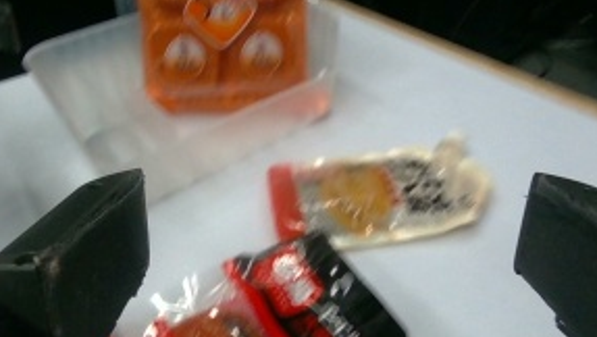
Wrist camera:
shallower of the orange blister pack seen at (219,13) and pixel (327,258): pixel (327,258)
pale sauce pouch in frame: true
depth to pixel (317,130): 41.5 centimetres
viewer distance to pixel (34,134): 42.7 centimetres
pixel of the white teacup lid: white teacup lid not found
